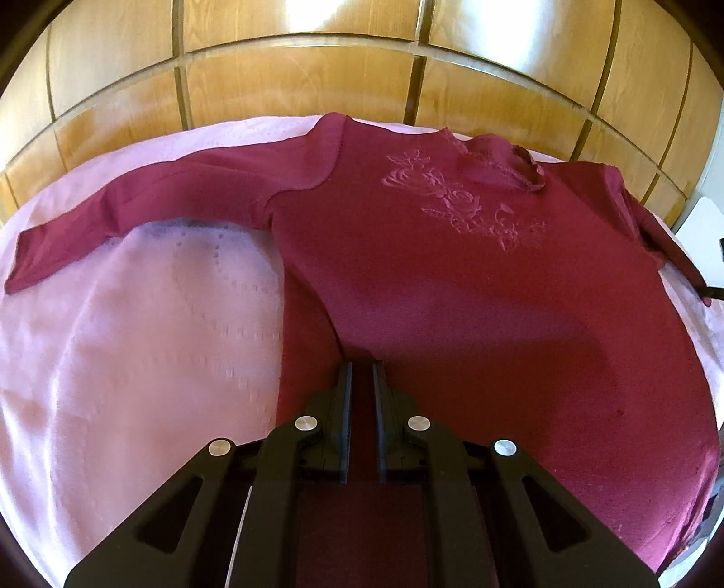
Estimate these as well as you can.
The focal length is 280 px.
Would you say the point at <380, 234> lies more than 7 centimetres from where the camera is? Return a boolean.
True
How much greater is the camera distance to the point at <425, 152> than to the point at <333, 347>? Use cm. A rough figure will do. Spell it out.
Nine centimetres.
depth from camera for the point at <476, 295>
Use cm. A rough figure will do. Spell it out.
Thirteen centimetres.
How much distance lies between the point at <476, 295> and the point at <425, 152>, point to point? Use cm. A rough figure will do. Spell it out.
Fifteen centimetres.
